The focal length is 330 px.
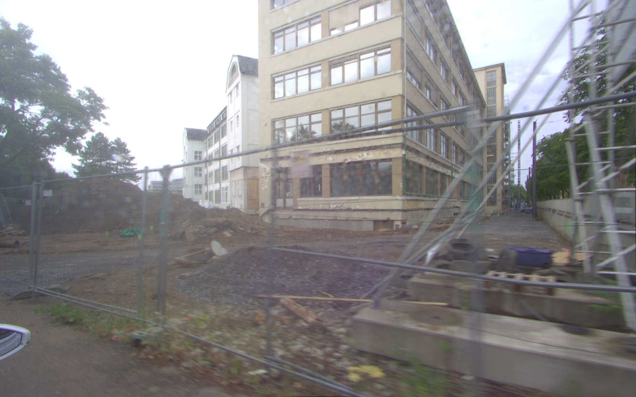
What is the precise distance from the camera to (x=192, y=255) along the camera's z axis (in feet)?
26.0

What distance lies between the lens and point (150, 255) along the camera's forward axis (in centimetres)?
1048

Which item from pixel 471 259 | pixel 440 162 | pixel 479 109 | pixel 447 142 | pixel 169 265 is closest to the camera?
pixel 479 109

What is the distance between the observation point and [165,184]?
13.0 ft

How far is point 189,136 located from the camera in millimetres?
79474

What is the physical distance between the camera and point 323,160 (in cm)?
2590

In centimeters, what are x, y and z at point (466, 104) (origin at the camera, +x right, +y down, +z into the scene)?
(86, -56, 189)

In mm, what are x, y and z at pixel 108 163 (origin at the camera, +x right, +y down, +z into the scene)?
(-45560, -8658, 70708)

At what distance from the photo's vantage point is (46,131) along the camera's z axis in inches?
700

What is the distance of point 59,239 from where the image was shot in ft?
47.8

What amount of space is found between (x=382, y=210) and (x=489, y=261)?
18199mm

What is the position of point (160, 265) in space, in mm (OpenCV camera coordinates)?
(-3839, 1419, 7882)

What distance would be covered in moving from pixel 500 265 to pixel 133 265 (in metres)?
8.58

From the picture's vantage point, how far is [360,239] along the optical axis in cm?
1488

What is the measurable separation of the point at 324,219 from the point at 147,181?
72.6ft

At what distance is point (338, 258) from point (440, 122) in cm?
519

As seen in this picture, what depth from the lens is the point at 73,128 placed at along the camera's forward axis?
19222mm

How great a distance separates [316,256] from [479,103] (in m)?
5.51

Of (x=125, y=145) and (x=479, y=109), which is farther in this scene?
(x=125, y=145)

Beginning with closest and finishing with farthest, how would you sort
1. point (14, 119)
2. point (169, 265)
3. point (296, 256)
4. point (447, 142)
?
point (296, 256)
point (169, 265)
point (14, 119)
point (447, 142)

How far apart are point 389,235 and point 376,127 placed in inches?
595

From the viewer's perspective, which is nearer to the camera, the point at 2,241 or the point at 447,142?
the point at 2,241

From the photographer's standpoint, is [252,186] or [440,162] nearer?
[440,162]
